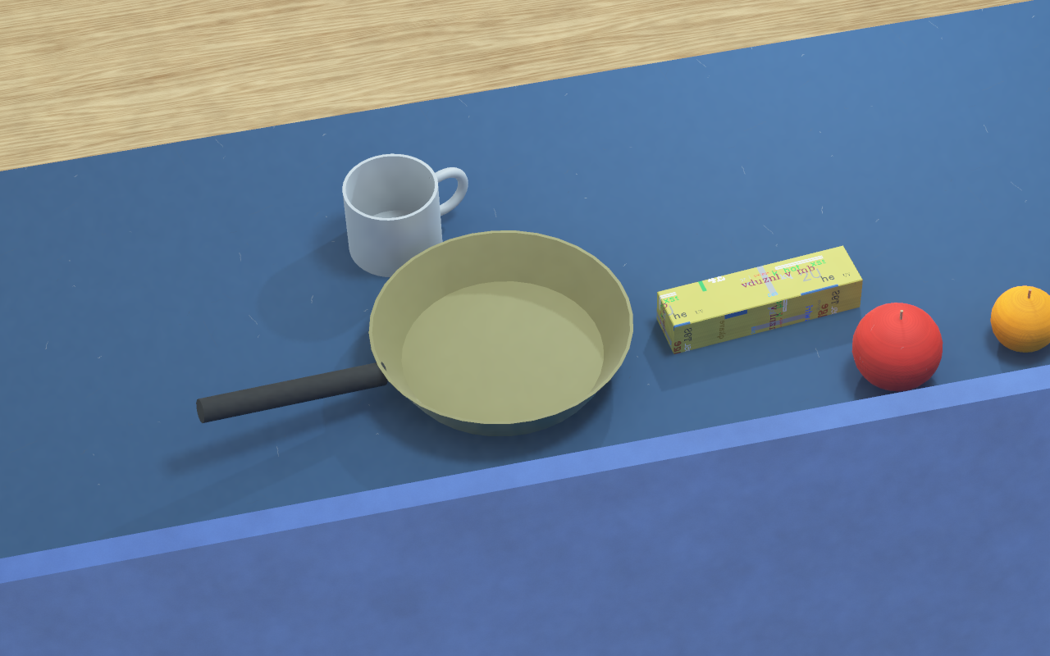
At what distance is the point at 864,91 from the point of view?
2487 mm

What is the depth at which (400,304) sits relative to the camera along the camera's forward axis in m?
2.269

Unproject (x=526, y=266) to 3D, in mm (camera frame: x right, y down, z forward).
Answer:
(1, -58, 2307)

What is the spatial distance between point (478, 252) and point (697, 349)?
0.228m

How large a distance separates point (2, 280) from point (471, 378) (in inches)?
18.60

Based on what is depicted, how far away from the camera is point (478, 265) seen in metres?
2.307

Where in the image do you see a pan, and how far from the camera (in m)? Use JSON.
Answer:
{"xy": [480, 337], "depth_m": 2.266}

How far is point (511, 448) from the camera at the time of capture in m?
2.178

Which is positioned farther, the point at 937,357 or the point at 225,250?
the point at 225,250

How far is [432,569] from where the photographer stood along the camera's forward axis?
1.640m

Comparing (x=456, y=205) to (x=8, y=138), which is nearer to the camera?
(x=456, y=205)

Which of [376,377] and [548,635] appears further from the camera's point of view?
[376,377]

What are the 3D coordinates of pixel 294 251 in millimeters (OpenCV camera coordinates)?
(-221, -74, 2355)

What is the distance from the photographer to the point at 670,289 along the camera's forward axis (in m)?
2.254

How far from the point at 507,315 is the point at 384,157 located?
0.645 ft

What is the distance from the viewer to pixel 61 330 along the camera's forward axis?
229.3cm

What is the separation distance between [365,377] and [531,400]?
15.2cm

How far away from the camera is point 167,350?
2.271 metres
